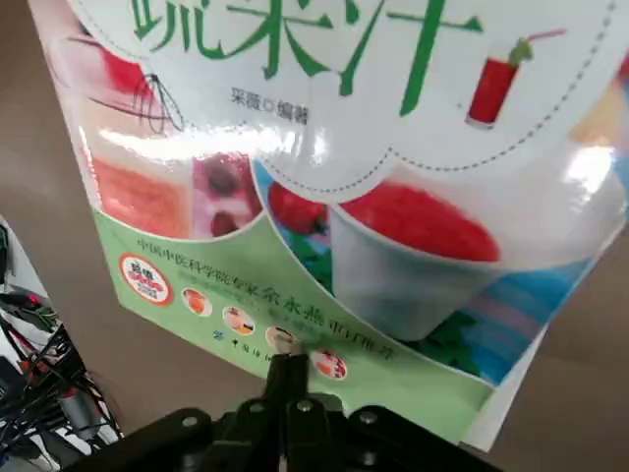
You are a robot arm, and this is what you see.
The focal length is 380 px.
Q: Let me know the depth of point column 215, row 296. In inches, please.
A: 6.6 inches
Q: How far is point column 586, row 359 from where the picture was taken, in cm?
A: 15.5 centimetres
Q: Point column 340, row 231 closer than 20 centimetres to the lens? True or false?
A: True
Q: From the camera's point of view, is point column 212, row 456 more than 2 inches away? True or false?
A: True
